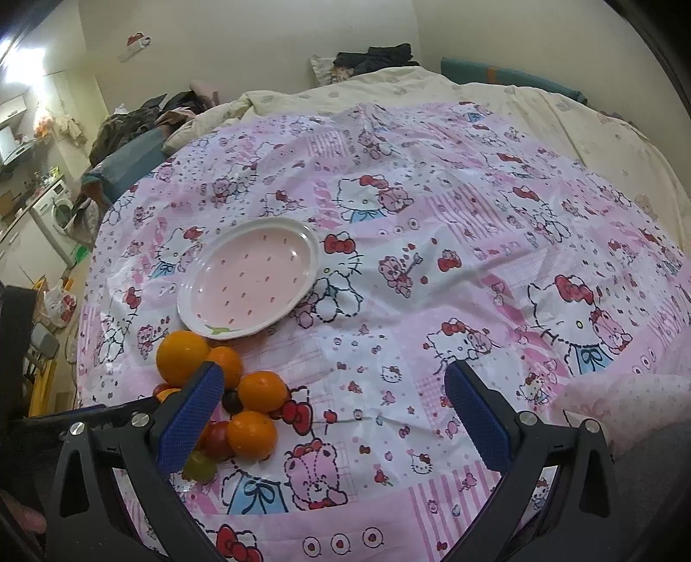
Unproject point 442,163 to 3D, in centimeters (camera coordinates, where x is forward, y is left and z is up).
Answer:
(38.4, -17.9, 20.7)

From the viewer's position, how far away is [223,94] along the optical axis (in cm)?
110.2

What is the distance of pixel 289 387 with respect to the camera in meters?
0.233

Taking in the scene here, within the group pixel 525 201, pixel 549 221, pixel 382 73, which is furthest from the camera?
pixel 382 73

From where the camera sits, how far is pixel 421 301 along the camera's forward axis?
0.274m

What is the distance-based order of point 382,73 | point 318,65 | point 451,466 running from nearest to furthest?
point 451,466, point 382,73, point 318,65

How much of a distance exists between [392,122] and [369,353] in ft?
2.066

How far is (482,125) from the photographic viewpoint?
0.549 m

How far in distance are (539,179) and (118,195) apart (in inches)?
34.80

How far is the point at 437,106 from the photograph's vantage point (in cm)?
68.7

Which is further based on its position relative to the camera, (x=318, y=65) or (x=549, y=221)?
(x=318, y=65)

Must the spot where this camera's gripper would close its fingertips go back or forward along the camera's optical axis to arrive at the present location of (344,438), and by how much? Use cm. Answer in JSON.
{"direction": "forward", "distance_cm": 5.6}

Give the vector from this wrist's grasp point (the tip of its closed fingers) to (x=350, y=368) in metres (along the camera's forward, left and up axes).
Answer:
(0.102, -0.012, -0.036)

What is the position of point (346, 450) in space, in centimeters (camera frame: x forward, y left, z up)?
(17.7, -0.9, -12.4)

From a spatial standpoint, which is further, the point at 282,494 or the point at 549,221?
the point at 549,221

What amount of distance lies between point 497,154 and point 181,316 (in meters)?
0.641

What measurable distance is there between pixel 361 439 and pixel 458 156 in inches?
20.54

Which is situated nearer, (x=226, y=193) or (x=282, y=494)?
(x=282, y=494)

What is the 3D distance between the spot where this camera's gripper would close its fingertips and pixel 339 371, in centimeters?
10.8

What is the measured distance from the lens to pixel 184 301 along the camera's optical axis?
30.9 centimetres

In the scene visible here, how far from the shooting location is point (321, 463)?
0.566 ft

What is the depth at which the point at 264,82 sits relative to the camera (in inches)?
45.53

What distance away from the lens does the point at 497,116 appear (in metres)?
0.543

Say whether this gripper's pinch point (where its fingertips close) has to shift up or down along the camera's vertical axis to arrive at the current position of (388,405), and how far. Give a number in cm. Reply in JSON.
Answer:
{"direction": "down", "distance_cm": 5.9}

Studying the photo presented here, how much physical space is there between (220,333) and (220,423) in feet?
0.334

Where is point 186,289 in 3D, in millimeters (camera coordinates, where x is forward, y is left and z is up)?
(325, 203, -2)

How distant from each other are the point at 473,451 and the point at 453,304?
0.501 ft
